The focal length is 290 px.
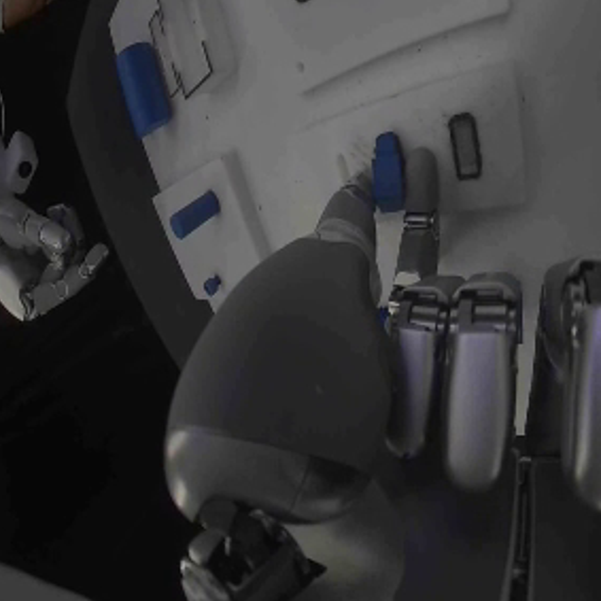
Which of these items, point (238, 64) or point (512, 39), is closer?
point (512, 39)

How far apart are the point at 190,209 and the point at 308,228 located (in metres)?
0.089

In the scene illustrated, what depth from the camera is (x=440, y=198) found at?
0.119 m

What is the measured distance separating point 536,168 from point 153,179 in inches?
13.87

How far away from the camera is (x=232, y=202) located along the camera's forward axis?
0.678 ft

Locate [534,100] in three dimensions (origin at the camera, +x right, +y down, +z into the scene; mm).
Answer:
(93, -64, 78)

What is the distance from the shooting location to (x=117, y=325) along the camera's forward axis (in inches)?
38.87

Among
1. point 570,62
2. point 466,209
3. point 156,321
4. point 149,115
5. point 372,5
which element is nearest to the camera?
point 570,62

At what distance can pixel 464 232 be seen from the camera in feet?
0.418

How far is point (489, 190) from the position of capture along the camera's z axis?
0.103 m

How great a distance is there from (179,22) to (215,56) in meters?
0.042

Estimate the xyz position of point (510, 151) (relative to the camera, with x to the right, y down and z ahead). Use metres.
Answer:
(0.084, -0.047, 0.089)

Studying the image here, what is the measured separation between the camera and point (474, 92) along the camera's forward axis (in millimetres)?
87

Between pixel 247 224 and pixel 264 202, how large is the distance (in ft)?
0.059

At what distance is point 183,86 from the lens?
0.173 metres

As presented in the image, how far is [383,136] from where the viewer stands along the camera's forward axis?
0.116 metres

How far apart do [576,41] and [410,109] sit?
7.7 centimetres

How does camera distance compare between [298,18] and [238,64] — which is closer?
[298,18]

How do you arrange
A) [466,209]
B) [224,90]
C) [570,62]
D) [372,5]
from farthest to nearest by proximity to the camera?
[224,90] → [466,209] → [372,5] → [570,62]

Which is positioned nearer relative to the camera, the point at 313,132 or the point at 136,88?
the point at 313,132

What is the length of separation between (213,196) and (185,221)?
28 millimetres

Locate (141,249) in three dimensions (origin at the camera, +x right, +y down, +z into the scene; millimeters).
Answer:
(-261, -57, 441)

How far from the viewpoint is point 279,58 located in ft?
0.465
